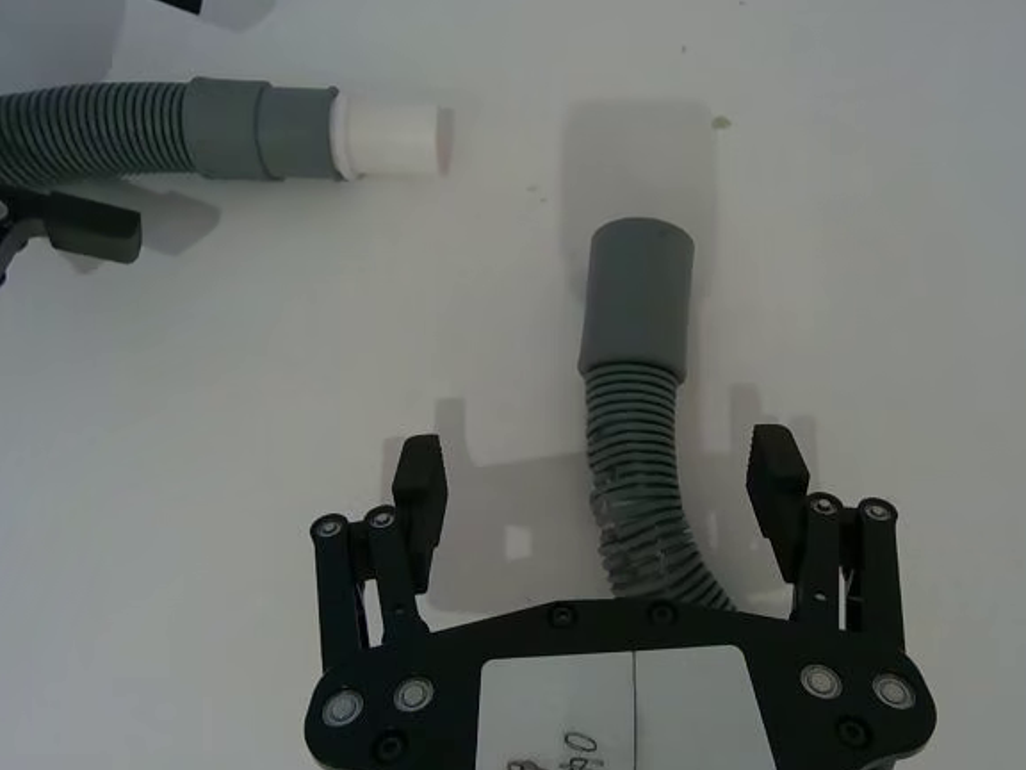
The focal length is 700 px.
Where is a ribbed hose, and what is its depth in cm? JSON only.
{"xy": [75, 132], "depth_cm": 20.3}
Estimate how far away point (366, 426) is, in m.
0.207
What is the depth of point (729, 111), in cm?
23.9
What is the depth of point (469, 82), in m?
0.242
